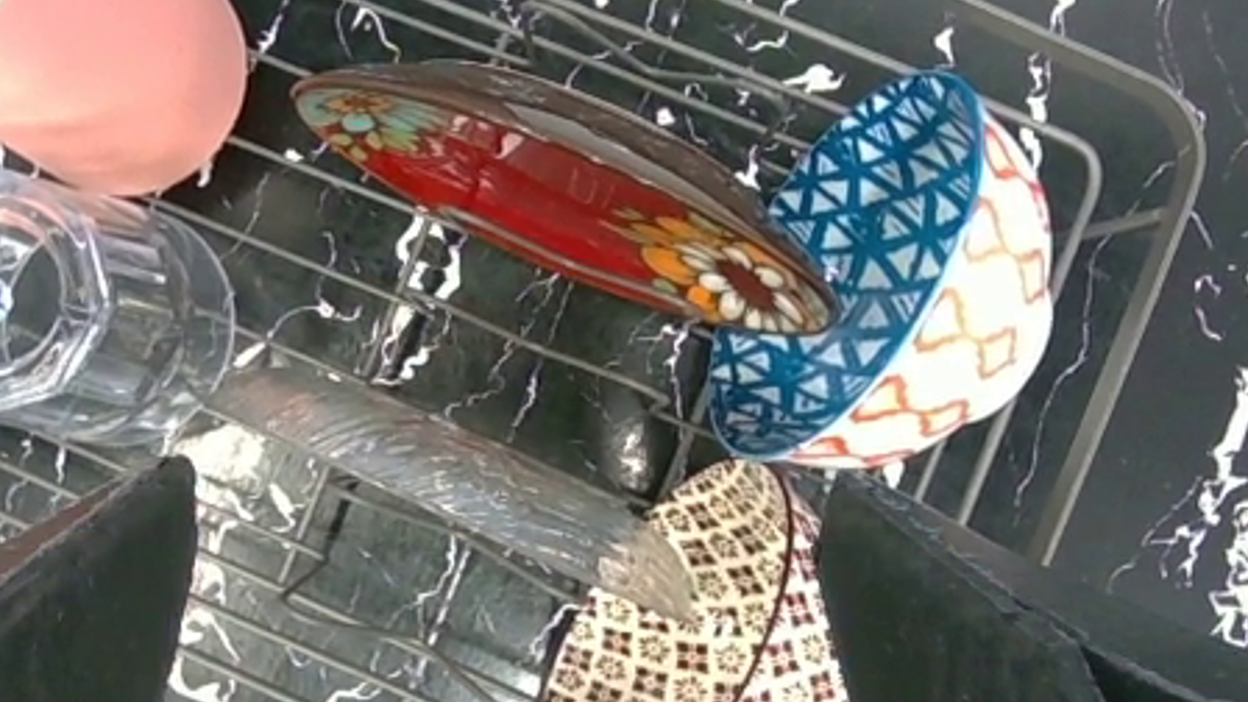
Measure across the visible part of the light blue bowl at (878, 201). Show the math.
Real size ≈ 11.5 cm
Opposite edges: (758, 459), (934, 74)
Apparent size = √((934 - 758)² + (459 - 74)²) = 423 px
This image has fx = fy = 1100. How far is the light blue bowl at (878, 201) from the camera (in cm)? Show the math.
Depth = focal length · real size / apparent size = 1100 · 11.5 / 423 = 29.9 cm
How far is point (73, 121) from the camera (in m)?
0.29
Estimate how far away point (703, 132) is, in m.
0.39
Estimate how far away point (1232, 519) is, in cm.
37.2
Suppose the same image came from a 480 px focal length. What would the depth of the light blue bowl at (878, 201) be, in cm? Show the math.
Depth = focal length · real size / apparent size = 480 · 11.5 / 423 = 13.0 cm
